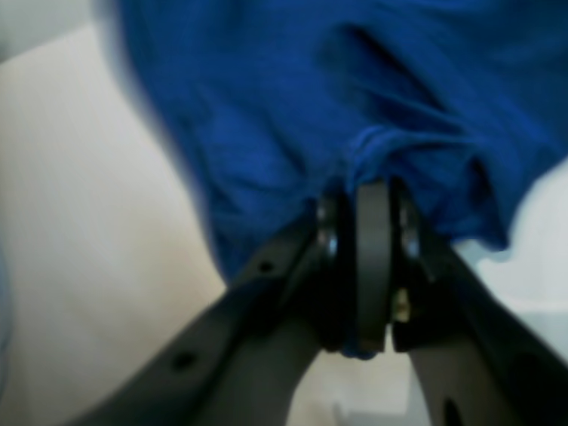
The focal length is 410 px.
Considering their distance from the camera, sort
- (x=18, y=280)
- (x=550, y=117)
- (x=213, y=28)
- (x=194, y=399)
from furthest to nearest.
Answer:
1. (x=18, y=280)
2. (x=213, y=28)
3. (x=550, y=117)
4. (x=194, y=399)

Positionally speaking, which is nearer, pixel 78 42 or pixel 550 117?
pixel 550 117

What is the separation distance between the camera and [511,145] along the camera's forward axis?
0.144 meters

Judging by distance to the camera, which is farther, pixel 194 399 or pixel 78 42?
pixel 78 42

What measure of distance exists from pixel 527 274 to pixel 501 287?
13mm

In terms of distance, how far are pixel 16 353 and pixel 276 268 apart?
50.0 centimetres

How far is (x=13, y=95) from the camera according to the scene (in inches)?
16.66

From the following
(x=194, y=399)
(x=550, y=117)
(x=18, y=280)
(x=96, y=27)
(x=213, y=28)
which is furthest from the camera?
(x=18, y=280)

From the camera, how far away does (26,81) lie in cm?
40.8

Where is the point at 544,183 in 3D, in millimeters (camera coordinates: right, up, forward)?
(104, 12, 148)

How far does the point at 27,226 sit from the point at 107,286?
0.428ft

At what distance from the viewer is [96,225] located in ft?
1.179

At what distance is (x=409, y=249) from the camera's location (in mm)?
86

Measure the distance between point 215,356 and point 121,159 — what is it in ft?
0.954

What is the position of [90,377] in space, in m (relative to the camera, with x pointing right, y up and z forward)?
(-0.168, -0.146, 0.395)

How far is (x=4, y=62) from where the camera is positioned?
16.86 inches

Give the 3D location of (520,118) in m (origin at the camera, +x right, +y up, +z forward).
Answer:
(0.090, 0.037, 0.145)

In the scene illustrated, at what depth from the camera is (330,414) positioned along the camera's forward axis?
22.8 centimetres

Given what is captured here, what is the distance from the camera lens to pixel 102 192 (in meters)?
0.350

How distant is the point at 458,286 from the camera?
7.3 cm

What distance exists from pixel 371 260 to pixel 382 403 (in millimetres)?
147

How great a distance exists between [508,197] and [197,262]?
0.665 feet

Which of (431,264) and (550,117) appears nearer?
(431,264)
